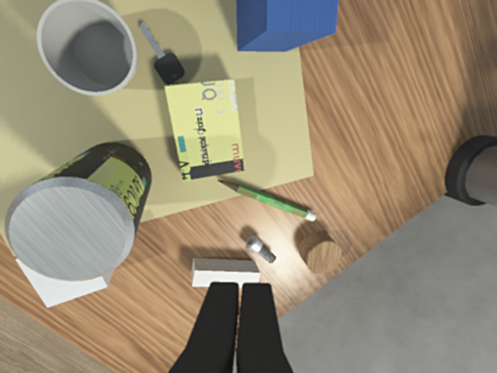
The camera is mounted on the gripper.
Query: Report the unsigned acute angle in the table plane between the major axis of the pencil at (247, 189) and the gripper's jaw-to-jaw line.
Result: 26°
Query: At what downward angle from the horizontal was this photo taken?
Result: 67°
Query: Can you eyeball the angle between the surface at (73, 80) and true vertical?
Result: 6°
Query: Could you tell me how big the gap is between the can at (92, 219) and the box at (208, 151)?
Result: 0.028 metres
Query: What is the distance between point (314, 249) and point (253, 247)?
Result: 0.071 metres
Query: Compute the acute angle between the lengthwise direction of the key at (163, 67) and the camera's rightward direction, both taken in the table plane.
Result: 61°
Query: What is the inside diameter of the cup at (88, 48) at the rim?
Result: 0.057 metres
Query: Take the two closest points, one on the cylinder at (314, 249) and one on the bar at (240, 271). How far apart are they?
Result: 0.055 metres
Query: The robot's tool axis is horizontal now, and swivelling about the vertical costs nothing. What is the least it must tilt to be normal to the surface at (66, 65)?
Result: 7°
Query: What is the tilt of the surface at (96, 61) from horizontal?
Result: 0°
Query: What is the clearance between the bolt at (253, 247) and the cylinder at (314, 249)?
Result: 0.032 metres
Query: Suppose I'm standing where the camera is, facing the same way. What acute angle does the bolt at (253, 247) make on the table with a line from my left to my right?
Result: 46°
